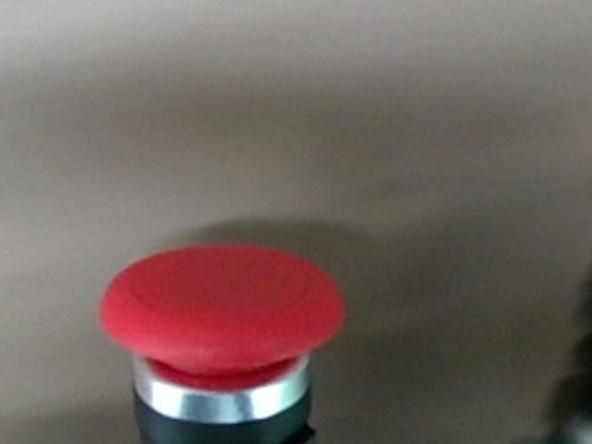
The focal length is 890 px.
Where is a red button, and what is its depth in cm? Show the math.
Position in the image: (197, 310)
Edge pixels: (101, 311), (344, 311)
Size in the image = 344 - 101 = 243 px
Actual size ≈ 3.9 cm
Depth = focal length * actual size / size in the image = 890 * 3.9 / 243 = 14.3 cm
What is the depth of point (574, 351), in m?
0.212
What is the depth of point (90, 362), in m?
0.195
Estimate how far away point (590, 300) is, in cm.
20.3
